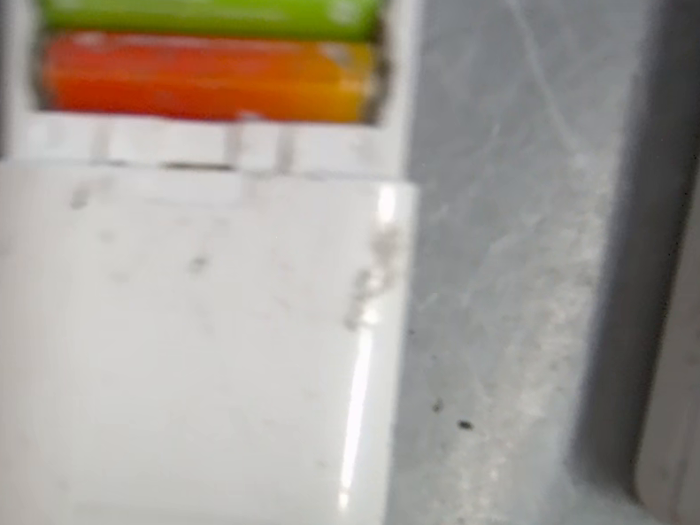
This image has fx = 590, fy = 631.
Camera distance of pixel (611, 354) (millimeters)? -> 102 mm
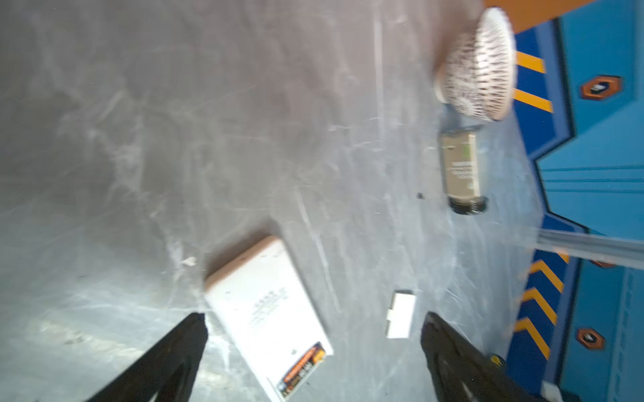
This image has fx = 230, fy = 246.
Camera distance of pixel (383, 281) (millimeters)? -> 261 mm
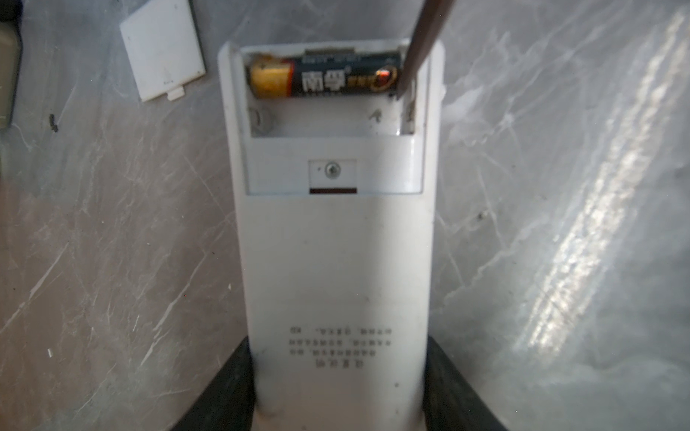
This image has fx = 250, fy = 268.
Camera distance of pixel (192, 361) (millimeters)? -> 161 mm
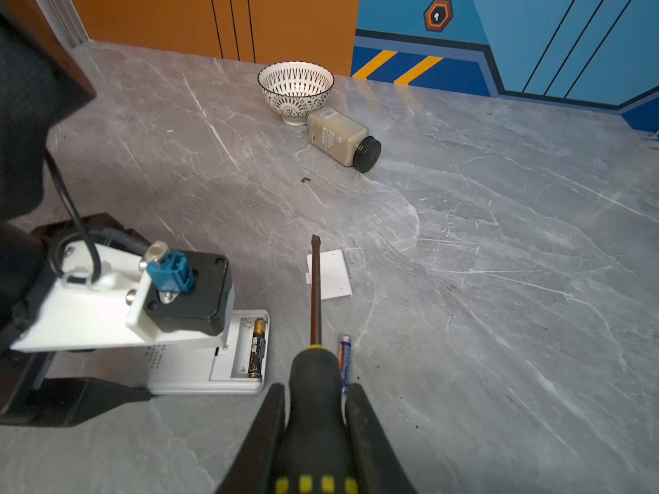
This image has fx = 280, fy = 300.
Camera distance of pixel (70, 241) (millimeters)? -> 146 mm
